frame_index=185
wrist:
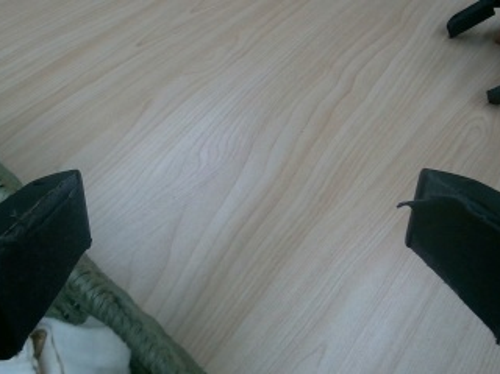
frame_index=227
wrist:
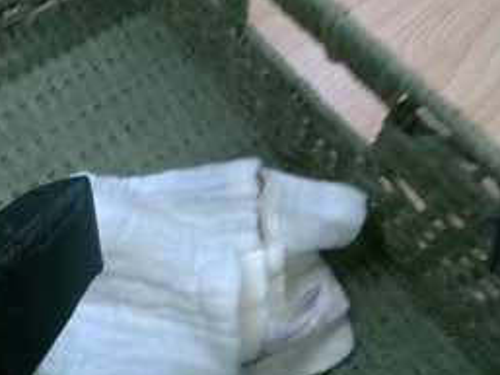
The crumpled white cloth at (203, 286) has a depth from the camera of 16.0 cm.
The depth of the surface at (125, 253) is 16.5 cm.
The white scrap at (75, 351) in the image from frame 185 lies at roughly 15.5 cm from the camera.
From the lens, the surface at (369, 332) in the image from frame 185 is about 22.8 cm away.
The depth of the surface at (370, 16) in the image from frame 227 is 29.6 cm.
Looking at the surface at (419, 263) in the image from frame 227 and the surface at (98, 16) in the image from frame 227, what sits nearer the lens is the surface at (419, 263) in the image from frame 227.
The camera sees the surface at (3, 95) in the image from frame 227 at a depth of 26.3 cm.
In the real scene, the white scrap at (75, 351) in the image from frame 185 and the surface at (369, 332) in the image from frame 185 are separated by 17.8 cm, point to point.
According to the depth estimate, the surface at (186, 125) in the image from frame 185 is 29.2 cm from the camera.
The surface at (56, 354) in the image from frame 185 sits 15.6 cm from the camera.
